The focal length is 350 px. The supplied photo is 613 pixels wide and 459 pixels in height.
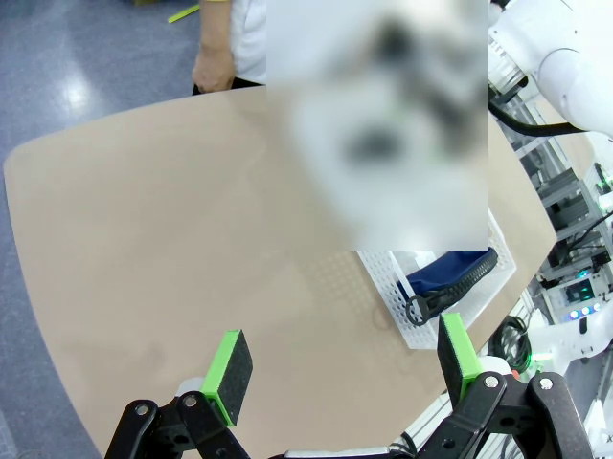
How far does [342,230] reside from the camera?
0.525 m

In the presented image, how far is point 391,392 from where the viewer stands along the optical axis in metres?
0.465

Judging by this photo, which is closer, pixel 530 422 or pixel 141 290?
pixel 530 422

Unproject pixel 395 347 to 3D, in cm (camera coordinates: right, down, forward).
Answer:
(13.2, 16.9, 49.4)

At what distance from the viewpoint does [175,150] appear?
44.9cm

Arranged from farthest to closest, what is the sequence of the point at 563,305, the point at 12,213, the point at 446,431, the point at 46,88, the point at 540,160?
the point at 563,305
the point at 540,160
the point at 46,88
the point at 12,213
the point at 446,431

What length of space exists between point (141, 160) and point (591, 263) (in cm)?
280.7

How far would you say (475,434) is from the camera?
0.065 metres

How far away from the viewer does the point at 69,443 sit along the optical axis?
83.4cm

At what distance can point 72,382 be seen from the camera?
0.965 ft

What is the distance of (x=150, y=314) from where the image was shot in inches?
14.35

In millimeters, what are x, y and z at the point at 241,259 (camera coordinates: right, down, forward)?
(-84, 31, 439)

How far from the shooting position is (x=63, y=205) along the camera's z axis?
0.354 m

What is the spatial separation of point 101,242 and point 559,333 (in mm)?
1041

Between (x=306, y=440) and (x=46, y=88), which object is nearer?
(x=306, y=440)

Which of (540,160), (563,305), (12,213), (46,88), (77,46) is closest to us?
(12,213)

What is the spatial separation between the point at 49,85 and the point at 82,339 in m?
1.599

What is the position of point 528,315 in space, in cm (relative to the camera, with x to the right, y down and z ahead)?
(66.6, 24.1, 88.4)

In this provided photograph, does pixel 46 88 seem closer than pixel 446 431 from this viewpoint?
No

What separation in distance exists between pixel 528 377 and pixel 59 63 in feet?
7.634

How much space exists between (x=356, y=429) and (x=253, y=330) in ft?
0.657

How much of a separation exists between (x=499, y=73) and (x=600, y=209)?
86.55 inches

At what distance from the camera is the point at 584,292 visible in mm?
2096
